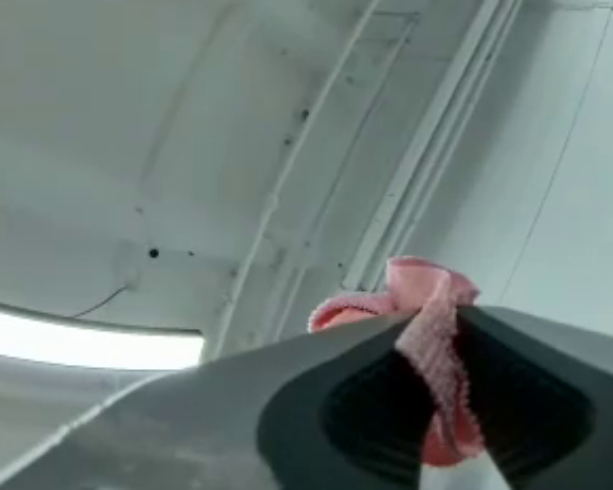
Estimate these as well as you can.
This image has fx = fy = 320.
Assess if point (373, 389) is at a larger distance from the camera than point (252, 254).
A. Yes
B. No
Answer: B. No
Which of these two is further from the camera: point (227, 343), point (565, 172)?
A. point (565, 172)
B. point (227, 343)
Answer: B. point (227, 343)
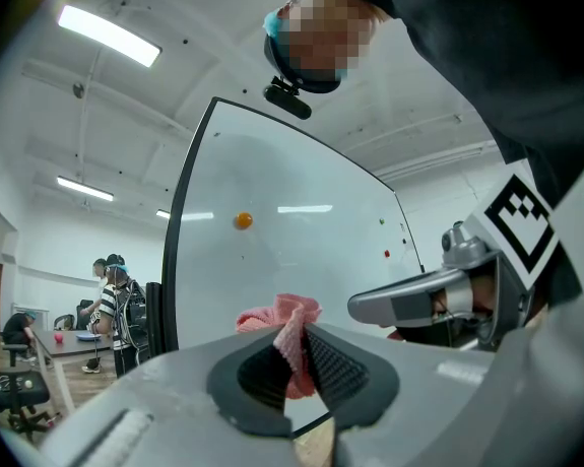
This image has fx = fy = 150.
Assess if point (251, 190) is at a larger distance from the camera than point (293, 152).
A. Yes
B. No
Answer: B. No
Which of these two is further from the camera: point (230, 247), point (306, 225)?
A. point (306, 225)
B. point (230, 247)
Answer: A. point (306, 225)
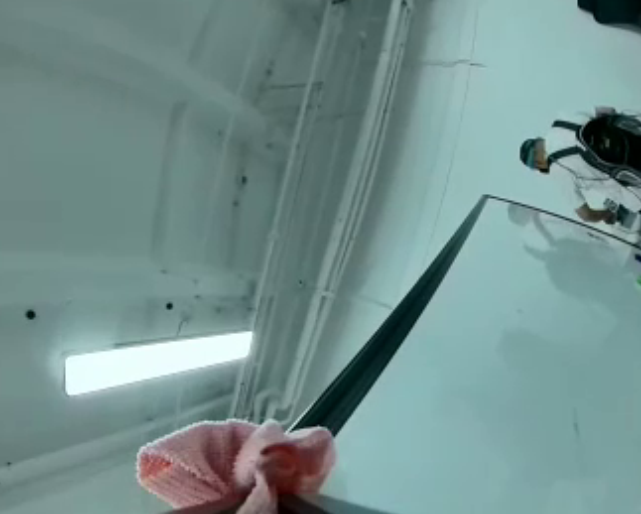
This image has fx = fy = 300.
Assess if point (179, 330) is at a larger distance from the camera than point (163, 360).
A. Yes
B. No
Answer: A. Yes
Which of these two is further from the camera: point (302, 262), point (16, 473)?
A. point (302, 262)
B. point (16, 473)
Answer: A. point (302, 262)
